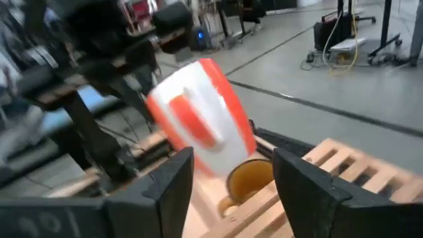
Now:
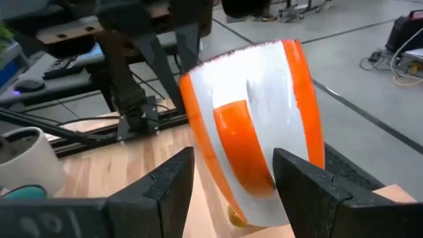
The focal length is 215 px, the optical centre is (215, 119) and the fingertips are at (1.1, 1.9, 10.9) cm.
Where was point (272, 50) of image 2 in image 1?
[195, 67]
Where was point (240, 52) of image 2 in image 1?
[176, 72]
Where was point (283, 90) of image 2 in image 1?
[209, 87]
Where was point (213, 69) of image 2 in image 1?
[163, 86]
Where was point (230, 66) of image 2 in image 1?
[175, 80]
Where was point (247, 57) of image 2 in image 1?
[181, 74]
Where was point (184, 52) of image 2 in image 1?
[144, 83]
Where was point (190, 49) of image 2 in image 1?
[148, 80]
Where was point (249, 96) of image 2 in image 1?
[188, 94]
